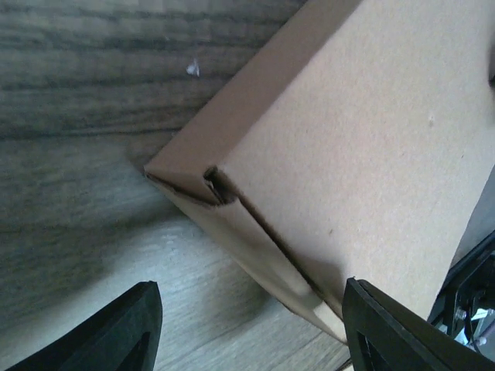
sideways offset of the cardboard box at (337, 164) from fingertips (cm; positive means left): -2.6
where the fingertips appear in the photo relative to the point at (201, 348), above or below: above
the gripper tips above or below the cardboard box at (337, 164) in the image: below
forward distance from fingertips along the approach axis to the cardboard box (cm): 1.7
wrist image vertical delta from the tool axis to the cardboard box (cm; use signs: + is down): -3.9
